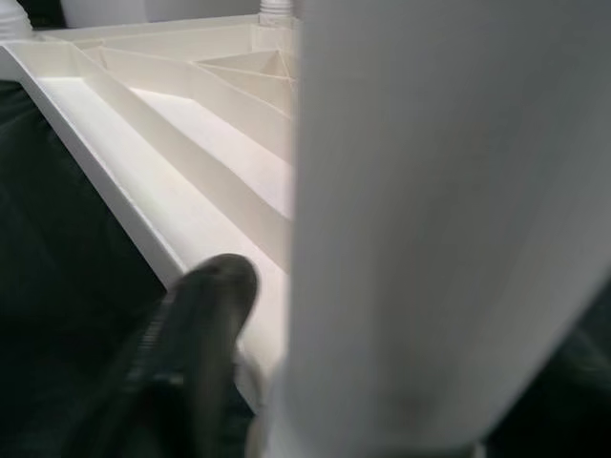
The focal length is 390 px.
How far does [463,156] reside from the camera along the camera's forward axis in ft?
0.181

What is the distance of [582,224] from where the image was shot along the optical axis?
0.061 meters

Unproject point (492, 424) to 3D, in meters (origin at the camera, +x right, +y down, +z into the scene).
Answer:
(0.030, 0.033, 0.063)

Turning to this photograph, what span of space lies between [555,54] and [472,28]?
11mm

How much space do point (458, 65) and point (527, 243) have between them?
0.029 m

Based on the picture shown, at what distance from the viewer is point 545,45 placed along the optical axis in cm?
4.8

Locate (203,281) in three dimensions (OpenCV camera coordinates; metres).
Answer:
(-0.019, 0.011, 0.072)

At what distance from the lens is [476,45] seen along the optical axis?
0.165 ft

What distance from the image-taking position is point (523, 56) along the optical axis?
49 millimetres

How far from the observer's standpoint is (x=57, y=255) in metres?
0.174

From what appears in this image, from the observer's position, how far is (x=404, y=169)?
0.061 m

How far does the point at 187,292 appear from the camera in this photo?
2.68 inches

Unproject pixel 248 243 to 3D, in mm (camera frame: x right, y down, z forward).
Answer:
(-26, 9, 174)

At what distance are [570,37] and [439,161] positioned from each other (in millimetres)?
21

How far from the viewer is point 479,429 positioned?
0.062 metres
